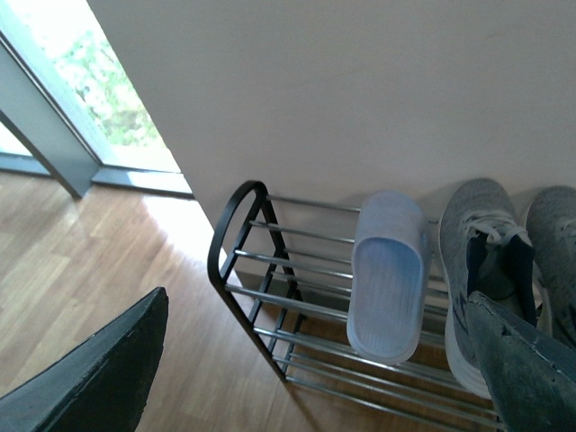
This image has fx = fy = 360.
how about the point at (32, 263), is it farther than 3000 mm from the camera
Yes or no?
no

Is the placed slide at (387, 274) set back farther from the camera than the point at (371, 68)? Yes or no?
yes

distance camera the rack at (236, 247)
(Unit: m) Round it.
roughly 0.54 m

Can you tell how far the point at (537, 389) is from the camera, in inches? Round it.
roughly 3 in

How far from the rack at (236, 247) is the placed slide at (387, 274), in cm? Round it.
roughly 22 cm

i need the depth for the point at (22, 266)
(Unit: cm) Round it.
roughly 134 cm

